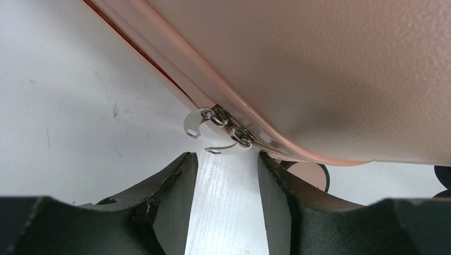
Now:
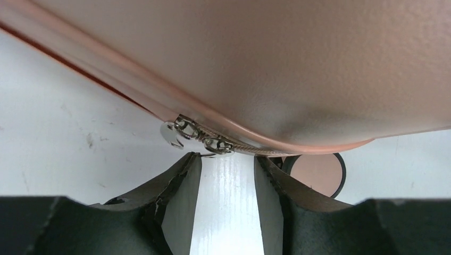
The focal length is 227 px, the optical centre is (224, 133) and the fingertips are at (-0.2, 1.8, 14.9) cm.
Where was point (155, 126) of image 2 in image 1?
[177, 108]
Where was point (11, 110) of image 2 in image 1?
[46, 65]
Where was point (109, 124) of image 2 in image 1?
[136, 98]
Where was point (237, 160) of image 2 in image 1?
[233, 162]
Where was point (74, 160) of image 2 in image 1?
[97, 125]
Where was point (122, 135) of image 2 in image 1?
[146, 110]
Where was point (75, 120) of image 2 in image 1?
[105, 88]
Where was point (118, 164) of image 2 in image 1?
[137, 138]
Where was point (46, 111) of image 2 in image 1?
[78, 73]
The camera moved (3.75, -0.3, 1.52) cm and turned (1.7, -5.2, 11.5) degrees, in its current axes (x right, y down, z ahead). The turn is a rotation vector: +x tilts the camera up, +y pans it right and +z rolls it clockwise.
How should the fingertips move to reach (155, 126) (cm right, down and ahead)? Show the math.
Match in image 1: (177, 108)
Lens distortion: small
Without the rotation = (177, 108) rotated by (-1.7, 5.2, -11.5) degrees = (195, 123)
Parallax in x = 195 - 155 = 40 px
Pixels from centre = 195 - 224 = -29 px
Depth = (focal length × move right - pixels from centre × move ahead) / parallax = (227 × 3.75 - (-29) × 1.52) / 40 = (851.25 - (-44.08)) / 40 = 895.33 / 40 = 22.4 cm
Right of the camera = (x - centre x) × depth / focal length = (155 - 224) × 22.4 / 227 = -6.8 cm
Down from the camera = (y - centre y) × depth / focal length = (126 - 133) × 22.4 / 227 = -0.7 cm
From the fingertips = (right, down, depth) - fingertips = (-6.8, -0.7, 22.4) - (-0.2, 1.8, 14.9) = (-6.6, -2.5, 7.5) cm
Between the fingers? no
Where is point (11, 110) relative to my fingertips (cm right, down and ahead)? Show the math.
Match in image 1: (46, 65)
Lens distortion: small
Without the rotation = (46, 65) rotated by (-1.7, 5.2, -11.5) degrees = (70, 109)
Parallax in x = 70 - 11 = 59 px
Pixels from centre = 70 - 224 = -154 px
Depth = (focal length × move right - pixels from centre × move ahead) / parallax = (227 × 3.75 - (-154) × 1.52) / 59 = (851.25 - (-234.08)) / 59 = 1085.33 / 59 = 18.4 cm
Right of the camera ≈ -17.4 cm
Down from the camera ≈ -2.0 cm
From the fingertips = (right, down, depth) - fingertips = (-17.4, -2.0, 18.4) - (-0.2, 1.8, 14.9) = (-17.2, -3.8, 3.5) cm
Between the fingers? no
